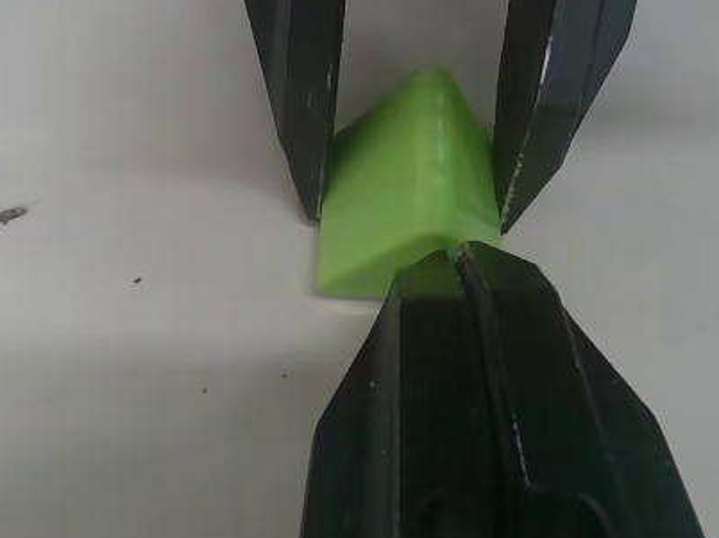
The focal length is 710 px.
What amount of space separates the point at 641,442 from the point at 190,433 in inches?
2.84

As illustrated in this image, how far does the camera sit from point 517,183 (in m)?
0.112

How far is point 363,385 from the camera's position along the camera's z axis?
7.1cm

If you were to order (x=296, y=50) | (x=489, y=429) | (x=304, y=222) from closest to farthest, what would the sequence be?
(x=489, y=429) → (x=296, y=50) → (x=304, y=222)

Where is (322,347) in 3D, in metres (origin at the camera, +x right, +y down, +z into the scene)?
(-0.006, 0.013, 0.119)

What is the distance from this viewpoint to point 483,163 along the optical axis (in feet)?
0.379

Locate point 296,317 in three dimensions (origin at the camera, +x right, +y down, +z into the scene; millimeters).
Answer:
(-10, 8, 119)

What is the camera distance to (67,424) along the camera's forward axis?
11.2 cm

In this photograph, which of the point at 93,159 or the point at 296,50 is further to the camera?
the point at 93,159

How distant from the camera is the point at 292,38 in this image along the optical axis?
3.86 inches

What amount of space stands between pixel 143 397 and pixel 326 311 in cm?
3.2

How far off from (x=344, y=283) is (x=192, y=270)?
2.7 centimetres

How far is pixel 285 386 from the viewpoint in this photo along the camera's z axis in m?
0.116

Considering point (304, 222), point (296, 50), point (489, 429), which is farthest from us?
point (304, 222)

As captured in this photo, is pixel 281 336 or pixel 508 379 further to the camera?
pixel 281 336

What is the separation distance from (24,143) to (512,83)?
0.086 metres

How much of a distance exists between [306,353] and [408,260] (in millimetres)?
26

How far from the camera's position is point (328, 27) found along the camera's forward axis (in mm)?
99

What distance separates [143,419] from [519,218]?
7.2 cm

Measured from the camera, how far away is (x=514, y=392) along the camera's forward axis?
0.064m

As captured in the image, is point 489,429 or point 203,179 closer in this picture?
point 489,429

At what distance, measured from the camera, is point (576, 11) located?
97 millimetres

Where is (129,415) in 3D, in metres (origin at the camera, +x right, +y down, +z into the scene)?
(-0.035, 0.022, 0.113)
